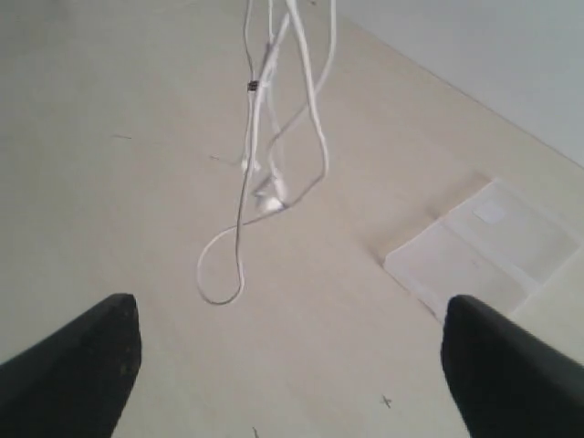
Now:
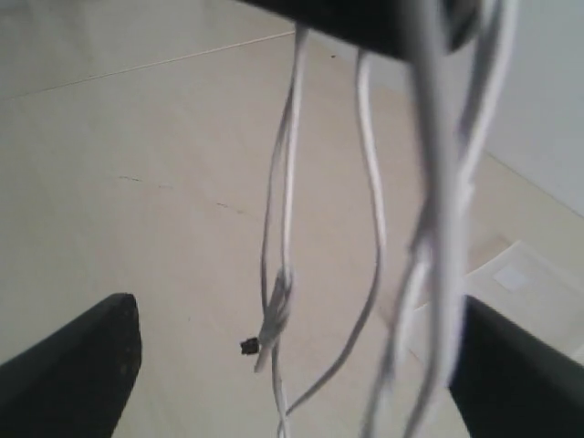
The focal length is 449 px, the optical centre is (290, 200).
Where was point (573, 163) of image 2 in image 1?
[551, 101]
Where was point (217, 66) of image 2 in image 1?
[199, 18]
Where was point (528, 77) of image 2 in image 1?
[508, 16]
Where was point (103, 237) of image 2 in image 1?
[101, 193]
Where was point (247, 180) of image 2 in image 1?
[237, 132]
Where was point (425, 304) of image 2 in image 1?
[410, 240]
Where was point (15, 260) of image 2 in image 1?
[18, 218]
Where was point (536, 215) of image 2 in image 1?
[515, 153]
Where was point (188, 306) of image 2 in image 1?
[189, 252]
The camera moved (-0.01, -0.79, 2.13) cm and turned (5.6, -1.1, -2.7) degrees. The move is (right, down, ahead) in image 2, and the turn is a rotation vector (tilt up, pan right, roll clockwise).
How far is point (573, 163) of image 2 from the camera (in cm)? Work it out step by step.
In image 1: (551, 101)
Lens distortion: small
Corrected for the turn = (551, 101) rotated by (-5.6, 1.1, 2.7) degrees = (562, 158)
Shift in x = 562 - 573 = -11 px
Pixels from centre = 562 - 290 = 272 px
Depth = (focal length · move right - pixels from centre · move ahead) / shift = (449 · (-0.01) - 272 · 2.13) / (-11) = (-4.49 - 579.36) / (-11) = -583.85 / (-11) = 53.1 cm
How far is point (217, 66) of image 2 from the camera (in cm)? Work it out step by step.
In image 1: (199, 18)
Lens distortion: small
Corrected for the turn = (199, 18) rotated by (-5.6, 1.1, 2.7) degrees = (218, 64)
Shift in y = 64 - 66 = -2 px, too small to triangulate
Depth by eye ≈ 76.9 cm
